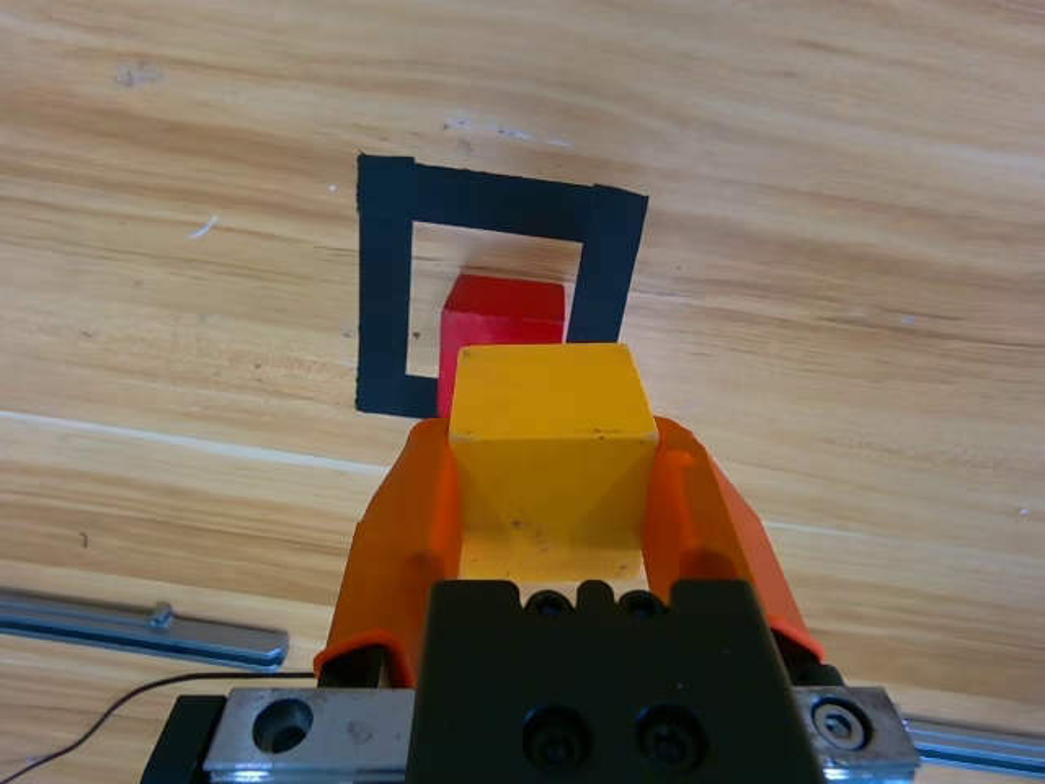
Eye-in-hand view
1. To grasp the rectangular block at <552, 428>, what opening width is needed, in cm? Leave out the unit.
3.9
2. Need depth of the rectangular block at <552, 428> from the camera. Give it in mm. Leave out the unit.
128
